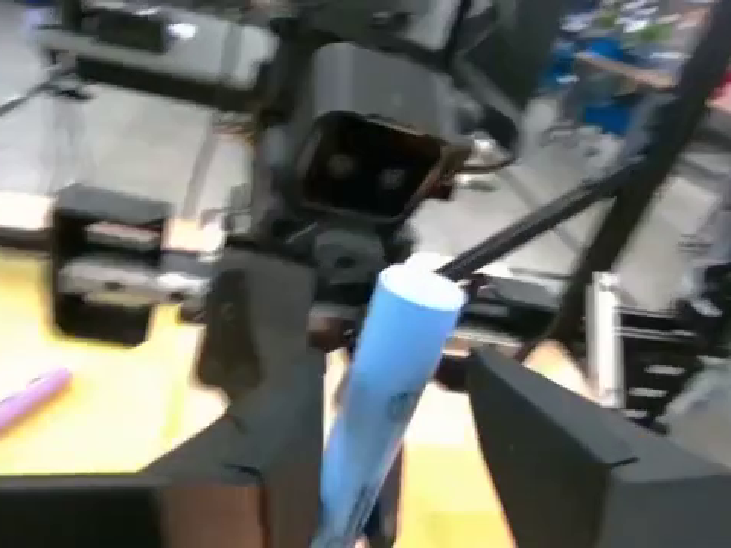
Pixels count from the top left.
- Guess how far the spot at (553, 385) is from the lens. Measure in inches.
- ~3.4 inches
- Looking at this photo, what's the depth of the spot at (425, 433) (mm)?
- ~434 millimetres
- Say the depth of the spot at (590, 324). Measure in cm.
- ~58.1 centimetres
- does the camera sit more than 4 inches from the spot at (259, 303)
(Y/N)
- Y
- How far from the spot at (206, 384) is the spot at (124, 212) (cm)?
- ~6.5 centimetres
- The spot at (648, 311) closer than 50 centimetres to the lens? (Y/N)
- N
